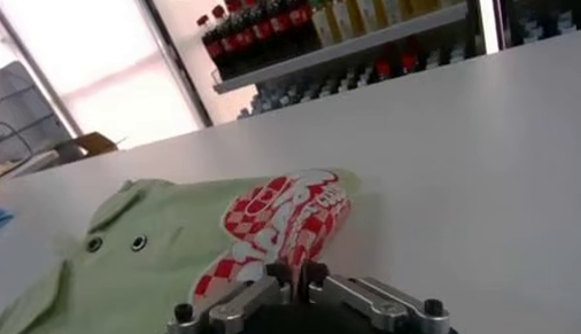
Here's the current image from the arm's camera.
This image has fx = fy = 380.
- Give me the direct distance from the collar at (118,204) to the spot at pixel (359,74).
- Close to 1.129 m.
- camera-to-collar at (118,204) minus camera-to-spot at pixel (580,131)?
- The gap is 0.140 m.
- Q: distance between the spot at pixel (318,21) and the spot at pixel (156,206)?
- Around 0.990 m, point to point.
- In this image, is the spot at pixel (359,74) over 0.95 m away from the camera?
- yes
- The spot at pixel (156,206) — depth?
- 0.370 m or so.
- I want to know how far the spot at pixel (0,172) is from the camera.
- That's 1.236 m.
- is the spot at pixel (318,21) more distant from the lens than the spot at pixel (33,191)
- yes
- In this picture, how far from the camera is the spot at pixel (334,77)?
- Roughly 1.444 m.
